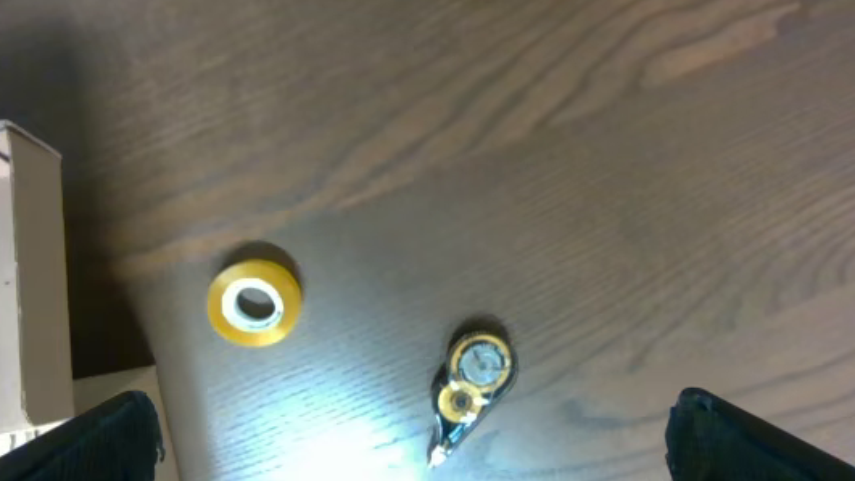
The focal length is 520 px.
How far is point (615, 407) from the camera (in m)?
0.363
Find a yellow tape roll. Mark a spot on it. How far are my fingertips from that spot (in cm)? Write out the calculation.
Where the fingertips would meet: at (407, 432), depth: about 9.5 cm
Yellow tape roll: at (255, 332), depth: about 32.7 cm
Ahead = object depth - fingertip depth = 32.7 - 9.5 = 23.2 cm
Right of the fingertips: about -9.6 cm
Down from the fingertips: about 2.3 cm
Straight-line distance = sqrt(ahead^2 + right^2 + down^2) = sqrt(23.2^2 + (-9.6)^2 + 2.3^2) = 25.2 cm
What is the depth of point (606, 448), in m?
0.365
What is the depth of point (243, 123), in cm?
33.6
